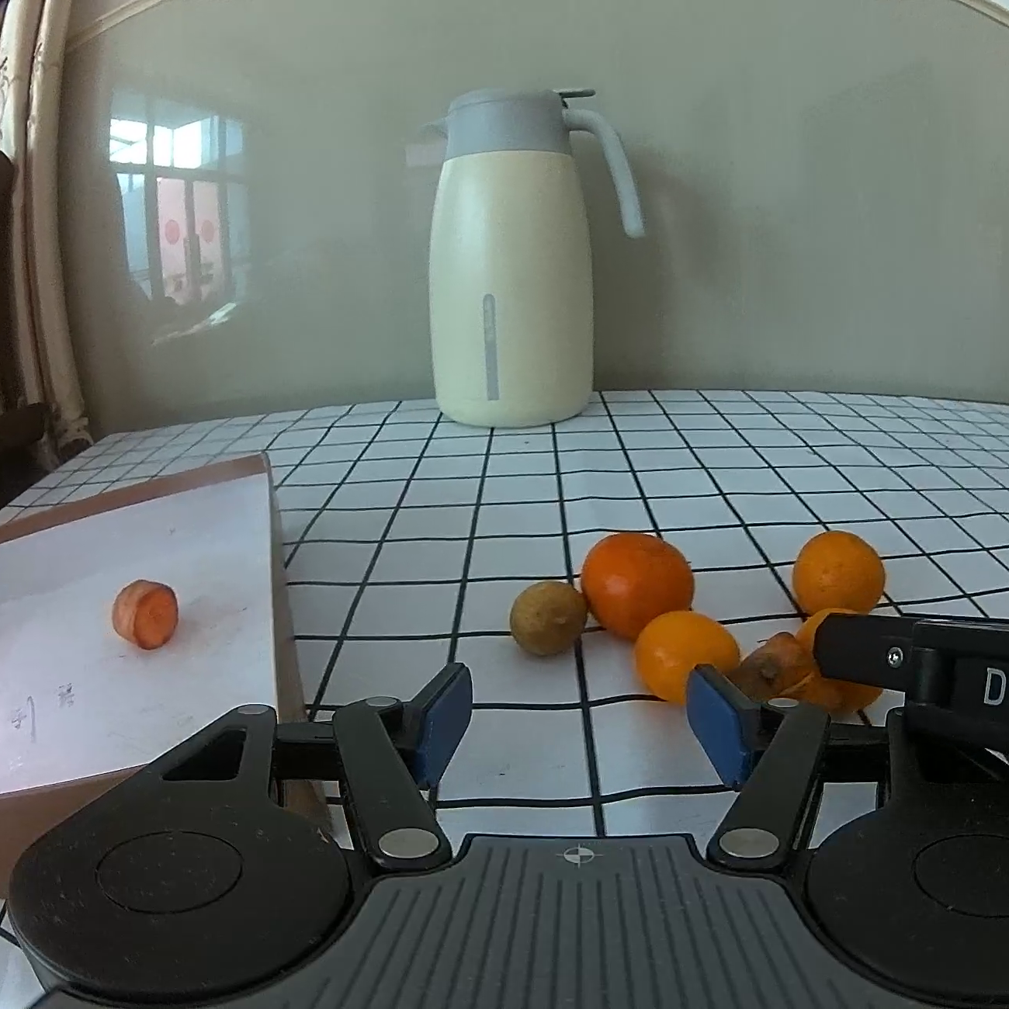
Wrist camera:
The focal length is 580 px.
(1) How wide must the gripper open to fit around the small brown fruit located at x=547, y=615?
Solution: I'd estimate 2.6 cm.
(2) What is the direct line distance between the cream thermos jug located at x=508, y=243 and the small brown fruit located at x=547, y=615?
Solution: That's roughly 30.1 cm.
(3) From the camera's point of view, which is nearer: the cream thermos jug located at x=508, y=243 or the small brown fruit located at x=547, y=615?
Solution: It's the small brown fruit.
